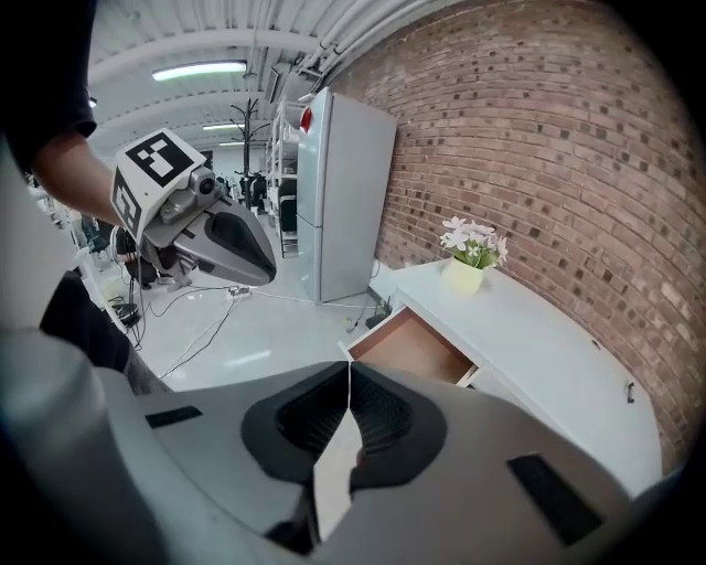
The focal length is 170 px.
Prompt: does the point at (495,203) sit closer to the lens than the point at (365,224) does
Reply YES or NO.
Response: YES.

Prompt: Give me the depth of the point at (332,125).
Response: Roughly 75.7 cm.

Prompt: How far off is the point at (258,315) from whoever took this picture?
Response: Roughly 123.2 cm.

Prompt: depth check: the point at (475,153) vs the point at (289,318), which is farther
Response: The point at (289,318).

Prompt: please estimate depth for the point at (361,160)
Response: Roughly 95.8 cm.

